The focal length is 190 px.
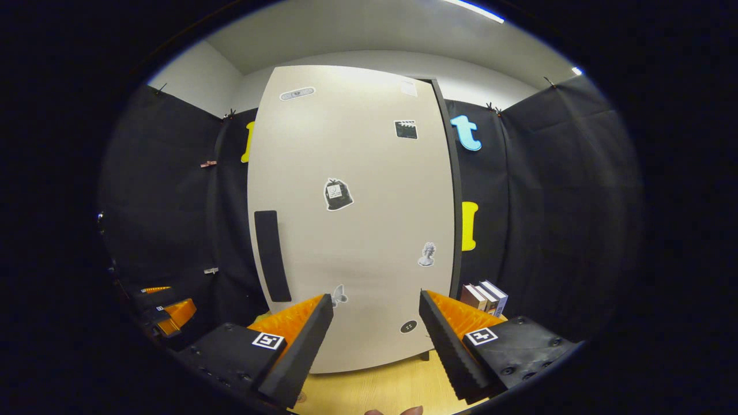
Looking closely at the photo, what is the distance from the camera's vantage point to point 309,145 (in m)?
0.261

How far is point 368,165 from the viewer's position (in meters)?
0.290

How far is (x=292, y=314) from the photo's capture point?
10.3cm

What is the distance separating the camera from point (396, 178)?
11.94 inches

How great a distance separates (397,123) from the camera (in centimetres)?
30.3

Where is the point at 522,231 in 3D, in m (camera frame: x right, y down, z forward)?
(0.884, 0.132, 0.806)

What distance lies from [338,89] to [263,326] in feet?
1.266

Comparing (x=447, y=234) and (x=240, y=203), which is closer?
(x=447, y=234)

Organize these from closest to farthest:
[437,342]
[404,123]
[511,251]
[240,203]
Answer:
1. [437,342]
2. [404,123]
3. [240,203]
4. [511,251]

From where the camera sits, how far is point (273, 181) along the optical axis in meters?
0.247

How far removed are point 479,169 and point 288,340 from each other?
1179 mm

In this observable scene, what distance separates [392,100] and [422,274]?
386 mm

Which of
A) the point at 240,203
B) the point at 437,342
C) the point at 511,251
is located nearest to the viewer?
the point at 437,342

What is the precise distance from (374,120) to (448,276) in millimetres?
366

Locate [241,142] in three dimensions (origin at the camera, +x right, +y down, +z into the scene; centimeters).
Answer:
(-61.5, -38.0, 67.6)

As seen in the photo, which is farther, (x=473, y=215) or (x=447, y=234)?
(x=473, y=215)

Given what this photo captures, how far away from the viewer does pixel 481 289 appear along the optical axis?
526mm

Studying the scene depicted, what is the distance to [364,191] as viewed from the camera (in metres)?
0.289

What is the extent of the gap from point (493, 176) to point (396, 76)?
96.0 centimetres

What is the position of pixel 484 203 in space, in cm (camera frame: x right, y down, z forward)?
(66.6, -5.7, 93.6)

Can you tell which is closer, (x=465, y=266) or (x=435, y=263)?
(x=435, y=263)

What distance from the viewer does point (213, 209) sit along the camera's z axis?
601 mm

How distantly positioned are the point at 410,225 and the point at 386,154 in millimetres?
142
